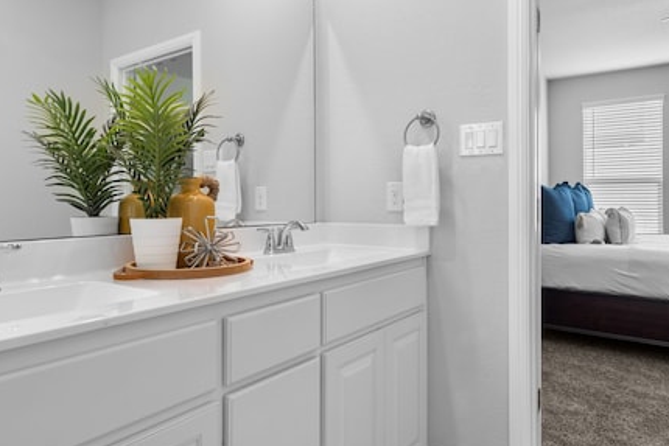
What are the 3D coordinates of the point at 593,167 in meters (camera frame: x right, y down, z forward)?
(3.12, -0.68, 5.89)

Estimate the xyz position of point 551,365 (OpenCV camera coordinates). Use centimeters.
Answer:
(133, 87, 308)

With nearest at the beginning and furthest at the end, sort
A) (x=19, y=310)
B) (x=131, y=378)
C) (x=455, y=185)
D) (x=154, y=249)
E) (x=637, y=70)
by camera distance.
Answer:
(x=131, y=378) → (x=19, y=310) → (x=154, y=249) → (x=455, y=185) → (x=637, y=70)

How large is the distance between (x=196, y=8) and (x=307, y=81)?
0.60m

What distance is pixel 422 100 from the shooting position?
1.90 metres

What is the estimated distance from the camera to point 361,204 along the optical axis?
2104 millimetres

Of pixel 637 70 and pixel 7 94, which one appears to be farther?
pixel 637 70

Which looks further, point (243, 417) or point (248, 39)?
point (248, 39)

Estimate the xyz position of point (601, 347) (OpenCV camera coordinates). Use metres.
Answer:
(1.85, 0.86, 3.48)

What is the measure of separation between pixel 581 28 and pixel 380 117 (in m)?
3.22

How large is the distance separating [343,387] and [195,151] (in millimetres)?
897

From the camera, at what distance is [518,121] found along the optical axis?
5.45 feet

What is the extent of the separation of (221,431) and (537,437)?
3.99 ft

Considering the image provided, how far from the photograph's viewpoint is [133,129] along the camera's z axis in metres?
1.38

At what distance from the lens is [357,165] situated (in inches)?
82.9

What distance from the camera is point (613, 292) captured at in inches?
134

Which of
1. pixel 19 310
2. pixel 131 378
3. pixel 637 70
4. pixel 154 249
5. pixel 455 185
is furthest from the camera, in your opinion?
pixel 637 70

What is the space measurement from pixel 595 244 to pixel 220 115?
305cm

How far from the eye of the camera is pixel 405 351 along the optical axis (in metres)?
1.76

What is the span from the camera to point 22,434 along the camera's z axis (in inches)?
30.8

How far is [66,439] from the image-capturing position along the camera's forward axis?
2.73 feet

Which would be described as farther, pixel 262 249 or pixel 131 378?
pixel 262 249

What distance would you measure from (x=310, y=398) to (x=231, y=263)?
0.44m
